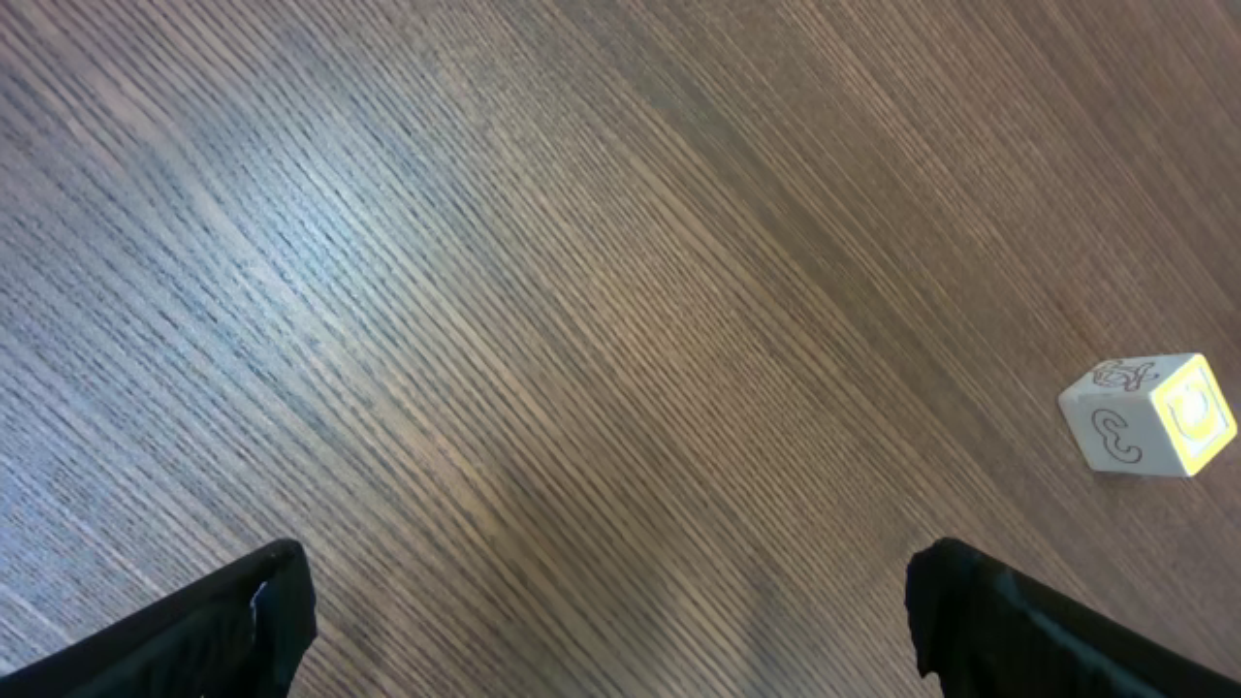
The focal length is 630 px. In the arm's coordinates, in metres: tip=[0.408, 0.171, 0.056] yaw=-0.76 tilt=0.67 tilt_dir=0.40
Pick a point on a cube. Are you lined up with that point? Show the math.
Cube: at (1145, 408)
Spot straight below the gripper: (536, 519)
Offset right in the image ≈ 0.185 m
Offset up in the image ≈ 0.031 m
Image right, in the arm's axes = (cos(yaw), sin(yaw)) = (cos(-0.76), sin(-0.76)) = (0.725, -0.689)
Image up, in the arm's axes = (-sin(yaw), cos(yaw)) = (0.689, 0.725)
Move = offset right * image right + offset up * image up = 0.185 * (0.725, -0.689) + 0.031 * (0.689, 0.725) = (0.155, -0.105) m
New position = tip + move = (0.408, 0.171) + (0.155, -0.105) = (0.563, 0.066) m
Distance to move = sqrt(0.155^2 + (-0.105)^2) = 0.187 m
Lined up (within 0.02 m)? 0.187 >= 0.02, so no
